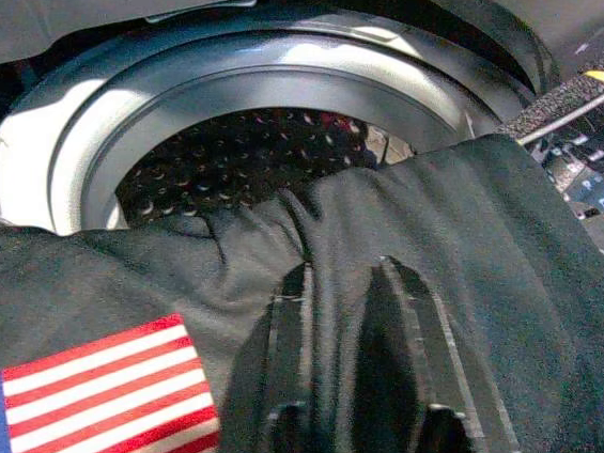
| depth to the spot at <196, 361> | 10.5 cm. |
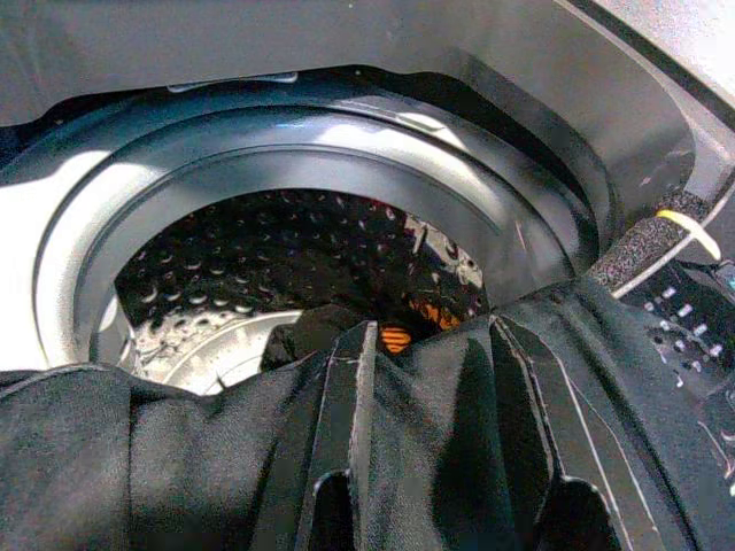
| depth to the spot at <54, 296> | 29.8 cm. |
